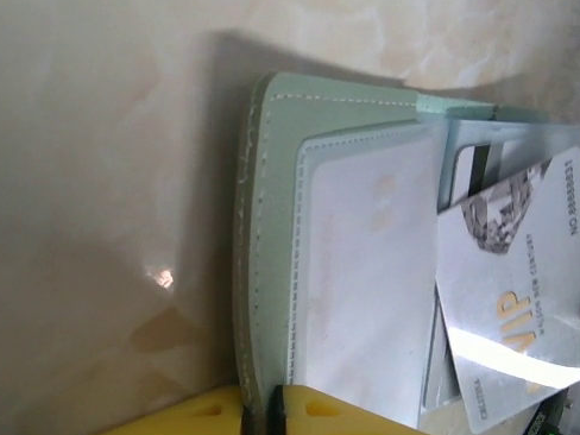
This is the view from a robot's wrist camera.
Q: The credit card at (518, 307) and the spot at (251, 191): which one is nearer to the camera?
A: the spot at (251, 191)
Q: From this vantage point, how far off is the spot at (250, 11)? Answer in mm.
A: about 73 mm
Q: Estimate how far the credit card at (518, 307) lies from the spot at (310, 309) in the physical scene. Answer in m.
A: about 0.088 m
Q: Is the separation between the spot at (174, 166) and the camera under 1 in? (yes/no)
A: no
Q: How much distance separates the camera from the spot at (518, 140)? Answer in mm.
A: about 143 mm
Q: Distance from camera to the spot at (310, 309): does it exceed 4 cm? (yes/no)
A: yes
